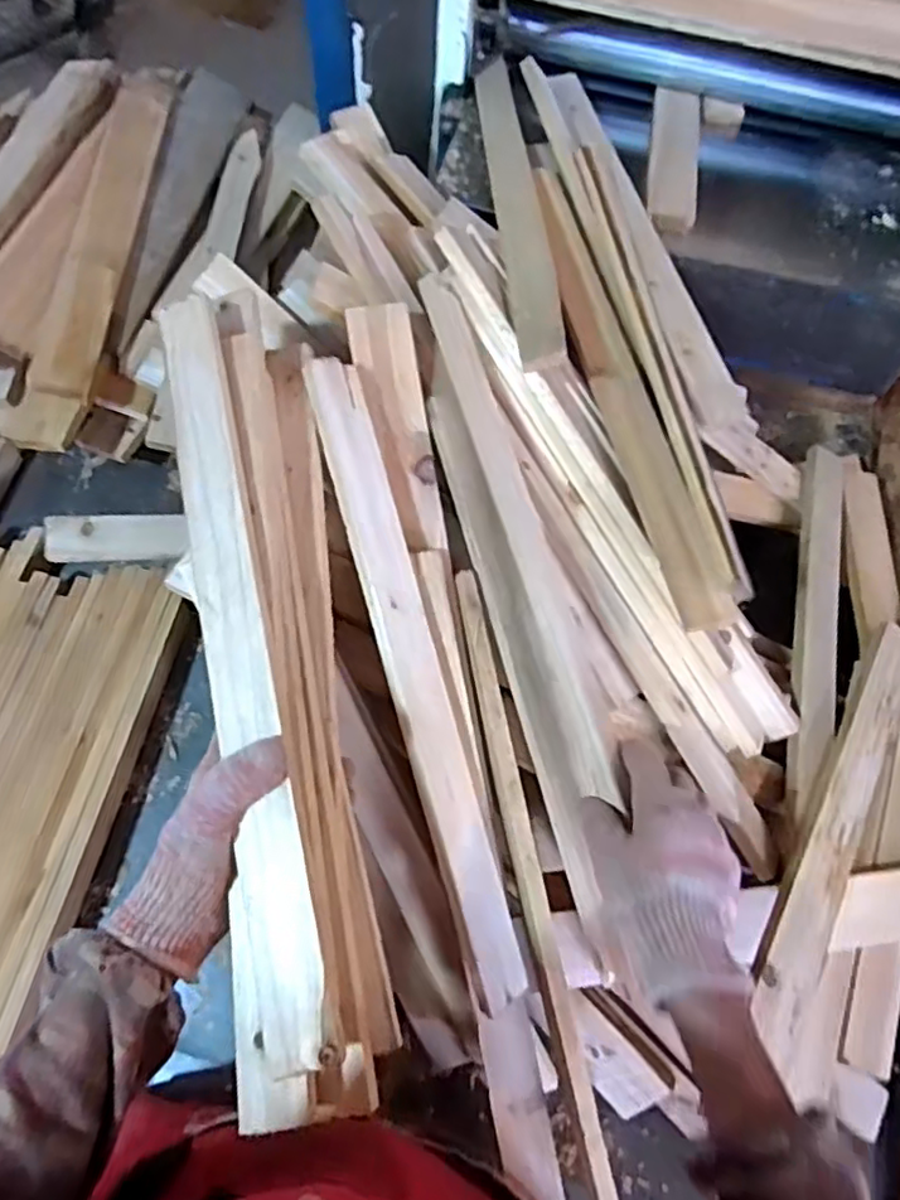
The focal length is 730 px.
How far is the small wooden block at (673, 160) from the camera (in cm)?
78.5
